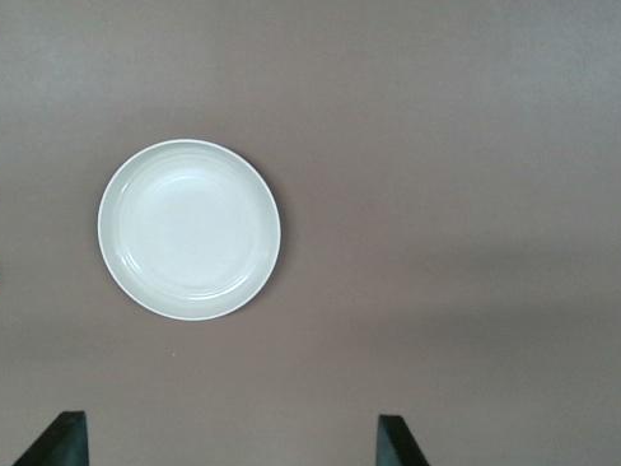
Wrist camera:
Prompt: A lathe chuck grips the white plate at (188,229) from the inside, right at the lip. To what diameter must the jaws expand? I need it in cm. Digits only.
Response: 18.7

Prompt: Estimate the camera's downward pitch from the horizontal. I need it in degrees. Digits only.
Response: 79

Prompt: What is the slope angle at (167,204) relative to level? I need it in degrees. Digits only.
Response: 1

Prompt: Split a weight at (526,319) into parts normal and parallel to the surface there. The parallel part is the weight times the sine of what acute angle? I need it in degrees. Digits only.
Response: 0

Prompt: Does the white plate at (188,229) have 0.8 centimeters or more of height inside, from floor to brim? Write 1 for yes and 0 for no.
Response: 1

